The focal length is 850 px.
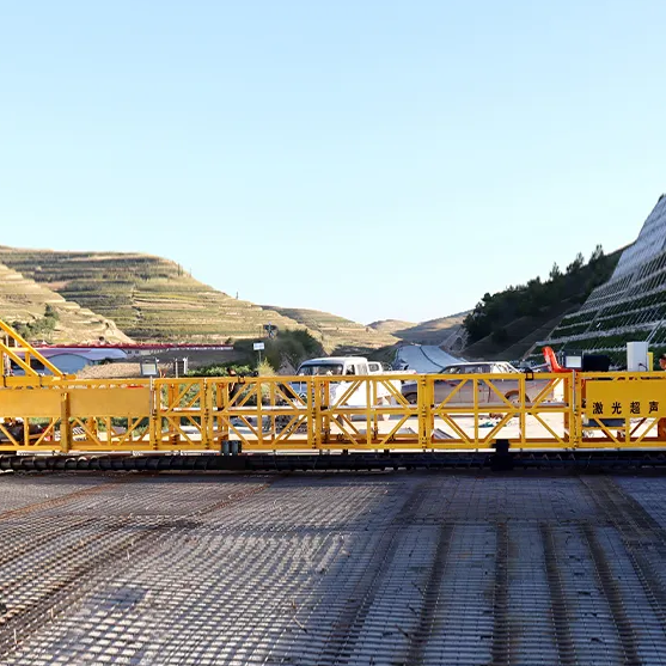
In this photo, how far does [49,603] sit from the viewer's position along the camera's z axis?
6.11m

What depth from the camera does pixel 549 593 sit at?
6042 mm

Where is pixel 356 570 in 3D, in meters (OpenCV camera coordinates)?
(0.19, 1.93, 6.85)

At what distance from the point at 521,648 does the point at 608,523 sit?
372 cm

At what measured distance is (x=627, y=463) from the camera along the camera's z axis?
12.2m

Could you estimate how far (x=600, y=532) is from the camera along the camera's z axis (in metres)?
7.94

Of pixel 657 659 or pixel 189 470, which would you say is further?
pixel 189 470

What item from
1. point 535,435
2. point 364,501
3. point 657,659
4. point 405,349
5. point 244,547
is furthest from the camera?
point 405,349

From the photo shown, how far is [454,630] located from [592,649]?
85 centimetres

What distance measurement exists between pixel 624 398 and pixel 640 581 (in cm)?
671

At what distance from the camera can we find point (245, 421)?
1380 centimetres

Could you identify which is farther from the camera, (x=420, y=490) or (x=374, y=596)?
(x=420, y=490)

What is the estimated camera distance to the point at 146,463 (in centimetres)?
1328

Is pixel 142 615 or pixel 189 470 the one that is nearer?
pixel 142 615

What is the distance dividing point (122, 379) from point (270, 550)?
756cm

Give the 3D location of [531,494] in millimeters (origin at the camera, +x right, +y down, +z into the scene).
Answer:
(2422, 1971, 10277)

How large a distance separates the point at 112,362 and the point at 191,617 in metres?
56.6

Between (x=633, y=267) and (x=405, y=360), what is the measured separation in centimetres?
2051

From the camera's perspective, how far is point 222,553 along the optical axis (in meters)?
7.48

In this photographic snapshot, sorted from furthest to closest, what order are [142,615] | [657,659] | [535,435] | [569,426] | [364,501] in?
[535,435], [569,426], [364,501], [142,615], [657,659]

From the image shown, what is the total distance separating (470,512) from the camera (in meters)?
9.18

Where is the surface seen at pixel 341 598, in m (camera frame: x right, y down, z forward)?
(0.06, 1.91, 6.11)

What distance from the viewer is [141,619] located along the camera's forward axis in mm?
5745
